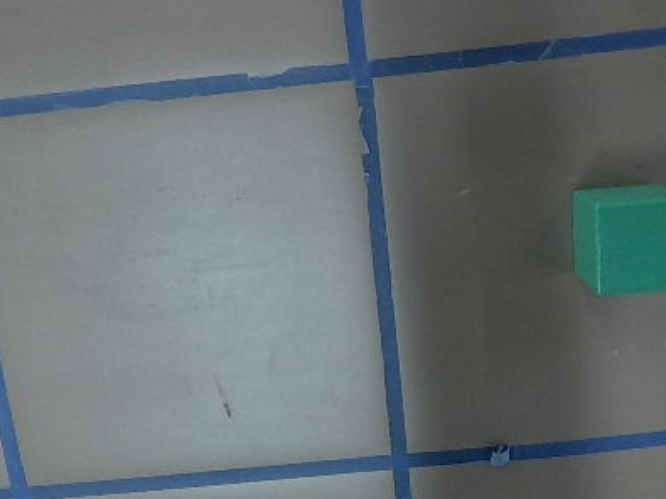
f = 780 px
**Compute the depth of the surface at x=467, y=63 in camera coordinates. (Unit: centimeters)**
Somewhere near 43.2 cm.

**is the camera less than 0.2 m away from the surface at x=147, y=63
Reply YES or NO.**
NO.

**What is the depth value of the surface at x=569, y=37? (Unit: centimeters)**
Looks like 42.6 cm.

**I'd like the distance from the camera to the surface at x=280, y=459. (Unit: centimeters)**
48.9 cm.

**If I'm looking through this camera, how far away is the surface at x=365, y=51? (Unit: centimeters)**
About 43.3 cm.

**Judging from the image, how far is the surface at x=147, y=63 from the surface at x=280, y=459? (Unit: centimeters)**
About 25.0 cm.

